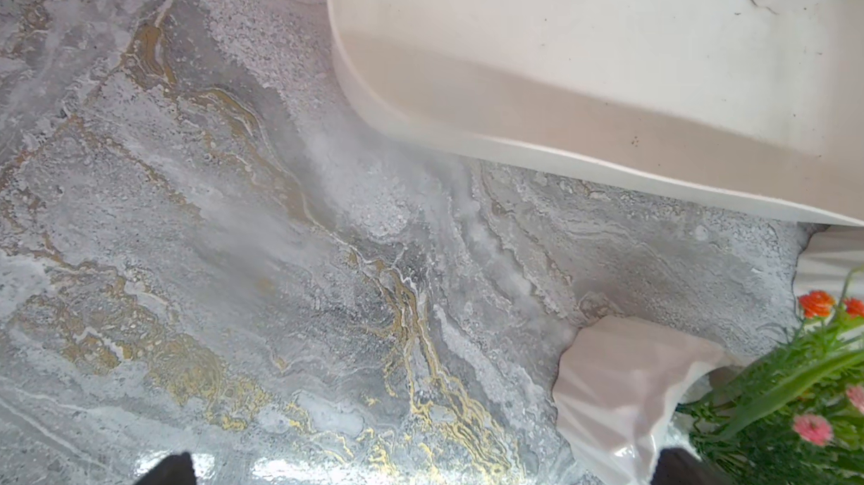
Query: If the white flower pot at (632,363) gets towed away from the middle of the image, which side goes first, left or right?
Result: right
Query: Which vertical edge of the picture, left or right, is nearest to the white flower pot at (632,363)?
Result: right
